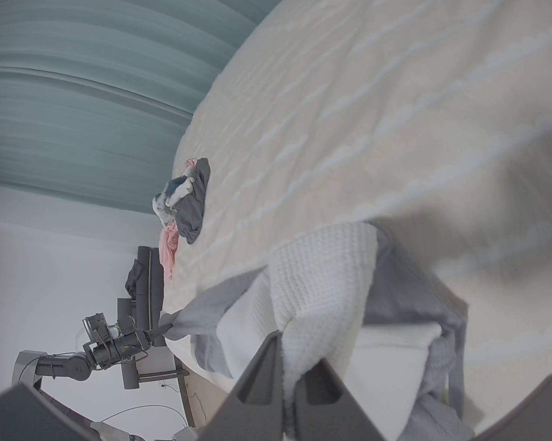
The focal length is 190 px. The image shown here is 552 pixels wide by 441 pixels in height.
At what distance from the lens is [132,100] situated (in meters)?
1.121

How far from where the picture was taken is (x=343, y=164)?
21.6 centimetres

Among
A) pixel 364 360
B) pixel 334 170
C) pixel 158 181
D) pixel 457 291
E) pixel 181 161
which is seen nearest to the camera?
pixel 457 291

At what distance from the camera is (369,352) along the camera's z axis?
139 mm

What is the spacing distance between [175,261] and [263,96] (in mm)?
745

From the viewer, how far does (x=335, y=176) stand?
0.223 meters

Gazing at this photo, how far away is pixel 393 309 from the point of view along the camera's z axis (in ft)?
0.463

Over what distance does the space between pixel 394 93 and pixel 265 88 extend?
37.1 centimetres

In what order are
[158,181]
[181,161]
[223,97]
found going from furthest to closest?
1. [158,181]
2. [181,161]
3. [223,97]

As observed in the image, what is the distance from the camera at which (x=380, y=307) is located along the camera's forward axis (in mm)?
147

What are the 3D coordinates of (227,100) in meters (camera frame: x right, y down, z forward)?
(-0.190, -0.467, 0.671)

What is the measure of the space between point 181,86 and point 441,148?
161.4cm

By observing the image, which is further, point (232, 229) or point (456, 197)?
point (232, 229)

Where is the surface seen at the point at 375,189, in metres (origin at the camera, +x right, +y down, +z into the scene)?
(0.103, -0.033, 0.183)

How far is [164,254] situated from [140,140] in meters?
1.290

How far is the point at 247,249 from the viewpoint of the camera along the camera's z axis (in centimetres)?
34.7

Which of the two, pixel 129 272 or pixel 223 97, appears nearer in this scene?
pixel 223 97

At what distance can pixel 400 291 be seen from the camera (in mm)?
141

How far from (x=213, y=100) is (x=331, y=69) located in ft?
2.684

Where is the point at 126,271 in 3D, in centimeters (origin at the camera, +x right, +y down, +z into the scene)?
(-197.3, 64.4, 209.0)

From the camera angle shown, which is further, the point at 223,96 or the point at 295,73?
the point at 223,96

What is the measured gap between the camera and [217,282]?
0.428m

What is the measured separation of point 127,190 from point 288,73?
2.305 meters
